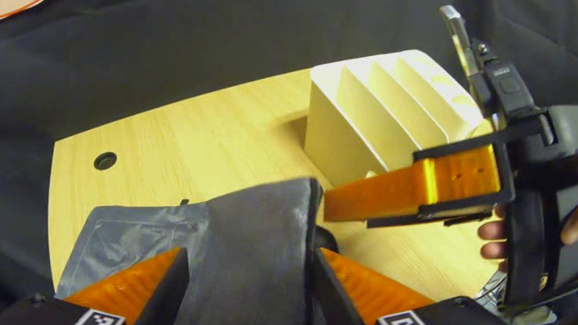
distance from camera to point column 238, row 176	0.490 meters
distance from camera to point column 417, row 13	0.740 meters
distance from camera to point column 440, row 44	0.846 meters
distance from camera to point column 187, row 208	0.401 meters
distance from camera to point column 440, row 31	0.804 meters
distance from camera to point column 120, row 165	0.470 meters
estimated depth of point column 160, row 63	0.517 meters
